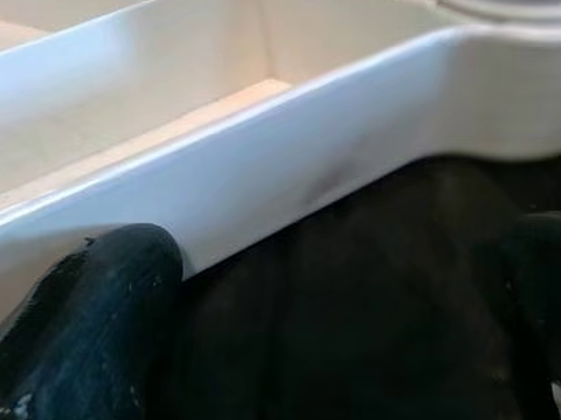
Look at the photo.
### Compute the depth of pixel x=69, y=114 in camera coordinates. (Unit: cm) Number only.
13.1

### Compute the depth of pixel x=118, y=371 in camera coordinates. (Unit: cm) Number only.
7.2

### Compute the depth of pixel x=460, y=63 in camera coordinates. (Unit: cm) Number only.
10.6

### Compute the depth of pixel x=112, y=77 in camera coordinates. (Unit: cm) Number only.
13.1

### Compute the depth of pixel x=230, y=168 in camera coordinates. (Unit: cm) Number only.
9.5

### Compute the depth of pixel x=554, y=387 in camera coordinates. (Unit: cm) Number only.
7.8

